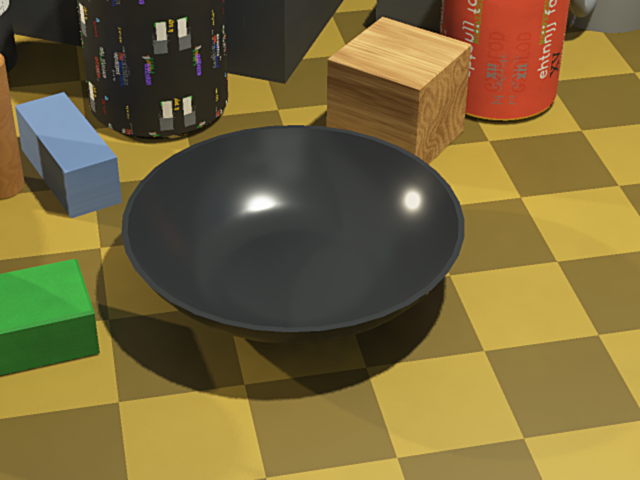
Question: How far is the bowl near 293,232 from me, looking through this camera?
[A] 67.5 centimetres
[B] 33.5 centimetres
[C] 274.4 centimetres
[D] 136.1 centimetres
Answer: A

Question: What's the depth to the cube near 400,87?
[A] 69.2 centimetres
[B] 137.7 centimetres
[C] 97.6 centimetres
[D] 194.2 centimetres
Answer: A

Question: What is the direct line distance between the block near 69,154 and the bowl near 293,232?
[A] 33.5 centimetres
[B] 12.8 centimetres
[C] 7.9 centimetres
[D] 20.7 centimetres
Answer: B

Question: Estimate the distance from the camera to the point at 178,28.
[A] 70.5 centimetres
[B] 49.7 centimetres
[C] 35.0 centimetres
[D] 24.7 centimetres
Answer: A

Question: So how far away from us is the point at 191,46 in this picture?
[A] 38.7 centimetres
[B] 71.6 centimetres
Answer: B

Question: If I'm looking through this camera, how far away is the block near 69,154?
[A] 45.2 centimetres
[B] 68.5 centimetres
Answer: B

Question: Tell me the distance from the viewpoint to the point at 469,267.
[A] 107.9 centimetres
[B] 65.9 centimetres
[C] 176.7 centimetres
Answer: B

